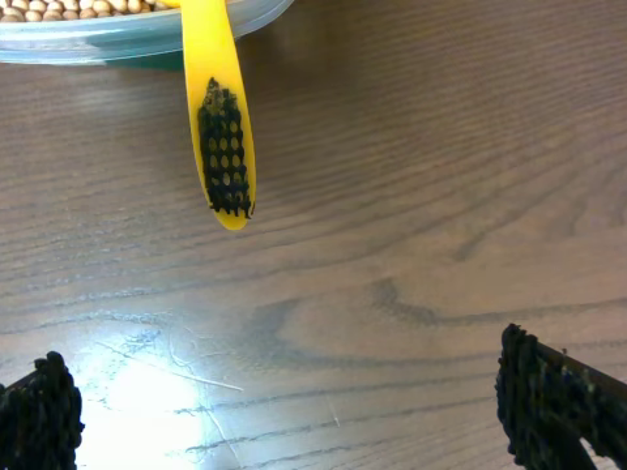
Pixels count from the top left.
does the spot at x=251, y=360 exceed 30 centimeters in distance from the camera Answer: No.
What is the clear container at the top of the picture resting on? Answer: The clear container is resting on a wooden surface.
Give me the range from the camera to the yellow scoop located at x=214, y=131. Answer: About 15.2 centimeters.
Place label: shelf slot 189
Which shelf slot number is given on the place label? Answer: The label gives shelf slot 189.
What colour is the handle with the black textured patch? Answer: The handle is yellow.
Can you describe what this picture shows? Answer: A yellow handle with a black textured grip sticks out over the edge of a clear container of small round tan pieces on a scratched brown wooden surface, with two black textured gripper fingers at the lower edges.
How far off is the spot at x=453, y=346 from whoever took this picture? Answer: About 26.8 centimeters.
What's the distance from my viewpoint to the spot at x=578, y=148? Answer: About 28.7 centimeters.
